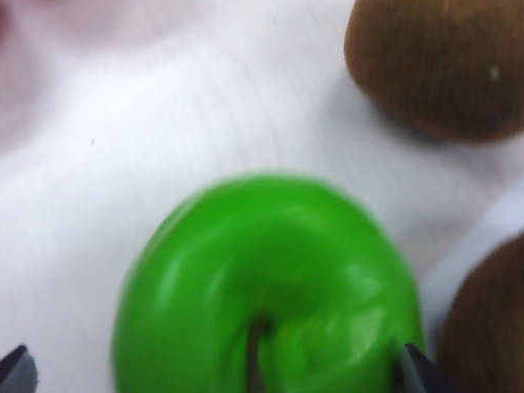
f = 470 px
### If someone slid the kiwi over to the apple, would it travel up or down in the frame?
down

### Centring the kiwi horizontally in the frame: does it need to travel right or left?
left

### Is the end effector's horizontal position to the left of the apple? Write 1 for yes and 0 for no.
1

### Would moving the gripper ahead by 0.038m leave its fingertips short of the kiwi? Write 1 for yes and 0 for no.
1

